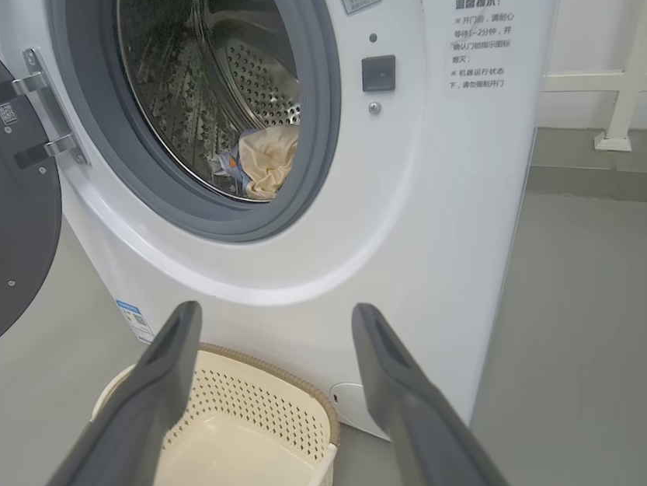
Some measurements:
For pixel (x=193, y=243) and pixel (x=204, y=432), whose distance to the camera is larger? Pixel (x=204, y=432).
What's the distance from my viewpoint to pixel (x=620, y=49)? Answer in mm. 806mm.
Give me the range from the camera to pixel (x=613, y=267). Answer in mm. 707mm.
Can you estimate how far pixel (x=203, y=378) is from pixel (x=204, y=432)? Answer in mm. 89mm.
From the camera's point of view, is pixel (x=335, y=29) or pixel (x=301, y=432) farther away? Pixel (x=301, y=432).
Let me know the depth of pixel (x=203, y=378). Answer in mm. 510mm.
